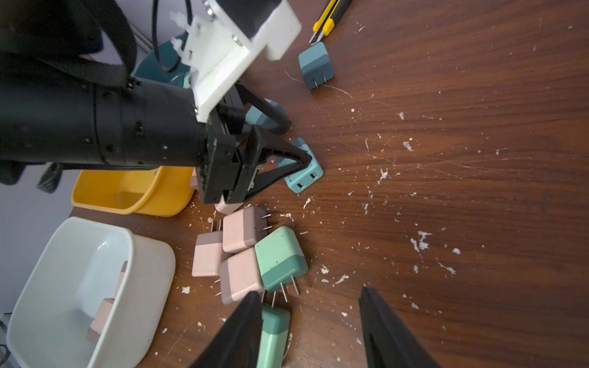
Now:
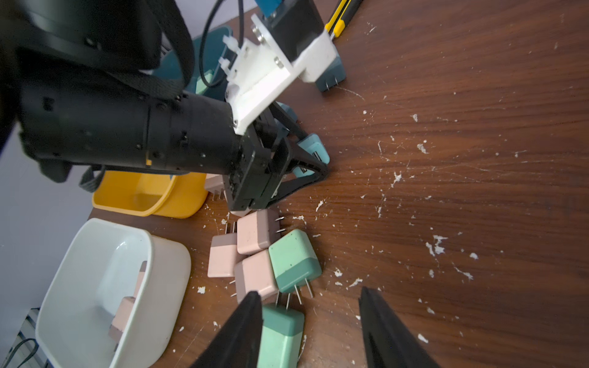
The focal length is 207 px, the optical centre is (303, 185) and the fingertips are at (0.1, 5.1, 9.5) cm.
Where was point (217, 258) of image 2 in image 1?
[202, 256]
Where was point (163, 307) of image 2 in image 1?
[144, 308]
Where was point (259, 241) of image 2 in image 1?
[245, 238]
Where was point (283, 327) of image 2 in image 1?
[268, 326]
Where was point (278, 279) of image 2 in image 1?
[264, 277]
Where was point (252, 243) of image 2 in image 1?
[238, 240]
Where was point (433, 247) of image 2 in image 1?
[418, 243]
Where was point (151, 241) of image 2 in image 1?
[132, 240]
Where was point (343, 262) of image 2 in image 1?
[330, 259]
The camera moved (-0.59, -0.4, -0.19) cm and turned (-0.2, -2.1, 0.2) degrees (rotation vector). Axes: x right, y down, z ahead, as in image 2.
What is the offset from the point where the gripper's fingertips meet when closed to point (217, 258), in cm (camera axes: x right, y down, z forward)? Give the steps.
In image 1: (202, 256)
Lens distortion: small
Corrected for the turn = (202, 256) rotated by (0.2, 2.1, -0.2) degrees = (212, 254)
Disparity in x = 212 − 217 = -5 px, too small to triangulate
Estimated depth ≈ 25.4 cm
Right of the camera ≈ -10.6 cm
Down from the camera ≈ 8.4 cm
Offset = (right, down, depth) − fingertips = (-10.6, 8.4, 25.4) − (0.1, 5.1, 9.5) = (-10.7, 3.3, 15.9) cm
Is that point where the fingertips would close? no
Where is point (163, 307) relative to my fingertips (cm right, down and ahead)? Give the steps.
In image 1: (144, 308)
Lens distortion: small
Corrected for the turn = (144, 308) rotated by (0.2, 2.1, -0.2) degrees = (156, 304)
Disparity in x = 156 − 163 = -7 px, too small to triangulate
Estimated depth ≈ 25.1 cm
Right of the camera ≈ -17.2 cm
Down from the camera ≈ 13.9 cm
Offset = (right, down, depth) − fingertips = (-17.2, 13.9, 25.1) − (0.1, 5.1, 9.5) = (-17.3, 8.8, 15.6) cm
Is that point where the fingertips would close? no
